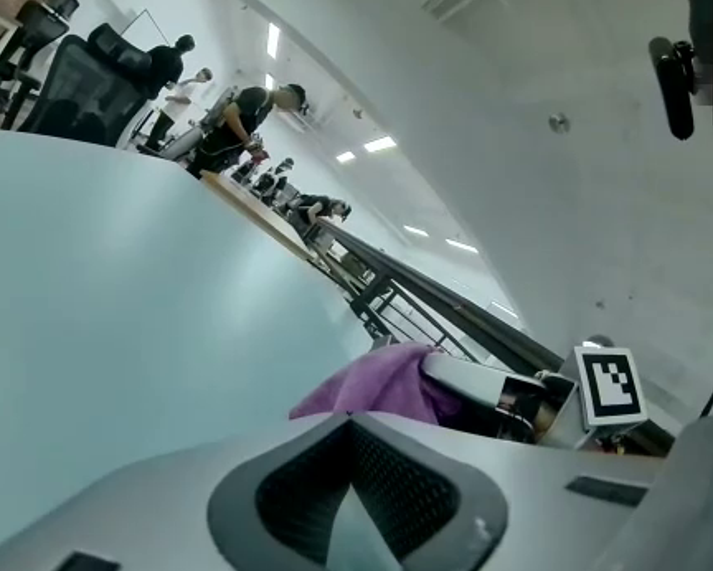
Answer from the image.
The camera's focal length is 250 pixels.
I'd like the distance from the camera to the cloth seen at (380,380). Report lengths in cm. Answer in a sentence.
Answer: The cloth seen at (380,380) sits 20.2 cm from the camera.
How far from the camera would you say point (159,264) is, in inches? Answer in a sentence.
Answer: Point (159,264) is at a depth of 9.5 in.
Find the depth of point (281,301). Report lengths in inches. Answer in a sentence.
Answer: In camera coordinates, point (281,301) has a depth of 17.9 in.
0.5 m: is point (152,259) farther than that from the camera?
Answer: Nope.
